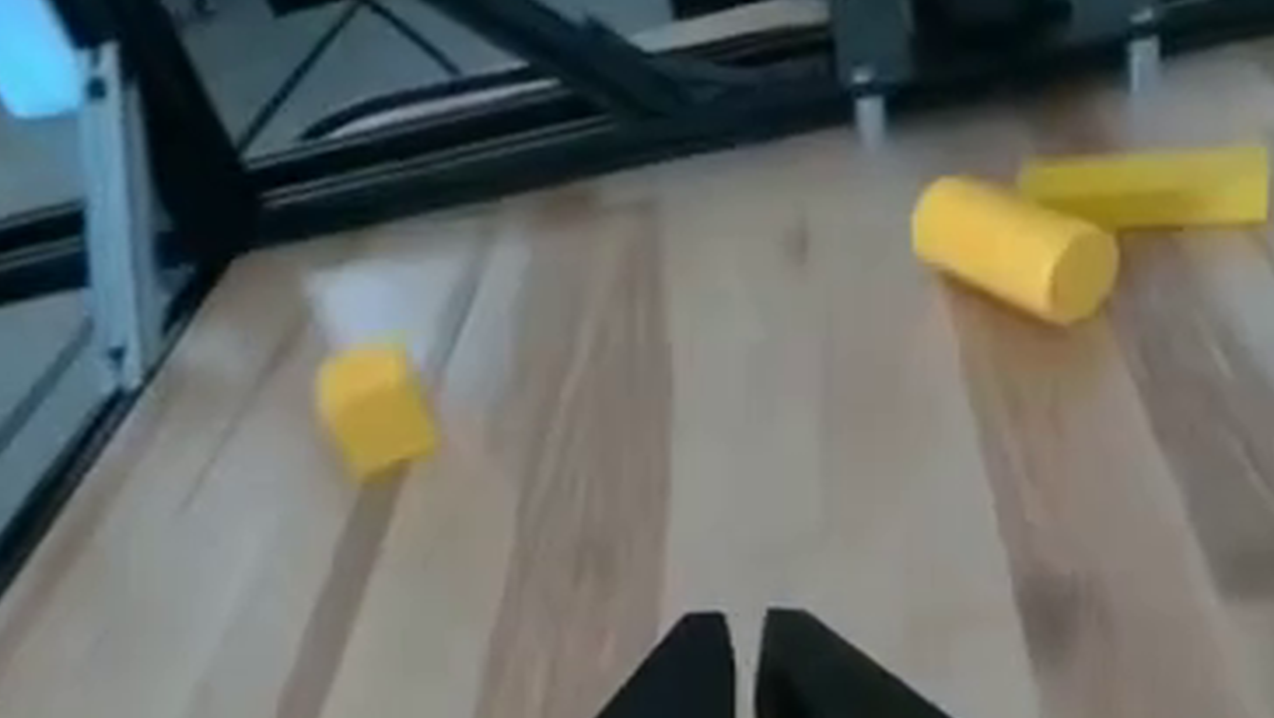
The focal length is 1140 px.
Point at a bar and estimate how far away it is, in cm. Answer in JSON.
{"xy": [1149, 183], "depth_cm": 36.4}
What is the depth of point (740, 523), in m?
0.32
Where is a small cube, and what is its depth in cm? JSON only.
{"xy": [379, 408], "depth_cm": 37.4}
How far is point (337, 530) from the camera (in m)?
0.37
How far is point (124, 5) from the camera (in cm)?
47.4
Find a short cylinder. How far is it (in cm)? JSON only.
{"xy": [1013, 246], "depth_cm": 34.5}
